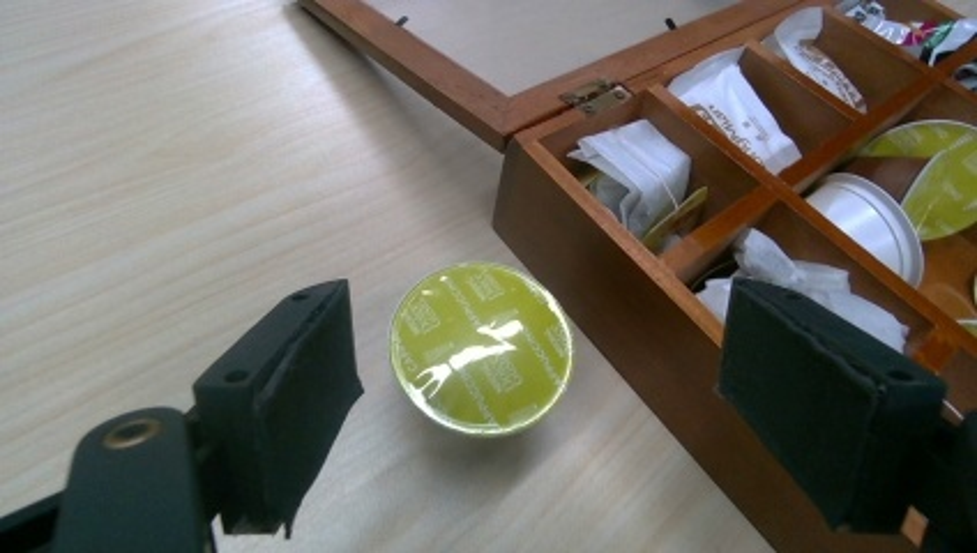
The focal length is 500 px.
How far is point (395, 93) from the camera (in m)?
0.24
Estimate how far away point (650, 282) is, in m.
0.14
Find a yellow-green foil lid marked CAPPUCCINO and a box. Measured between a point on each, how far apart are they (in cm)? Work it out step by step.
Yellow-green foil lid marked CAPPUCCINO: pixel (480, 330), depth ≈ 14.3 cm
Box: pixel (623, 286), depth ≈ 15.4 cm
Offset across the image ≈ 4.6 cm
Depth offset = 15.4 - 14.3 = 1.1 cm
Distance = √(offset across the image² + depth offset²) = √(4.6² + 1.1²) = 4.7 cm
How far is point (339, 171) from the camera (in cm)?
21.5
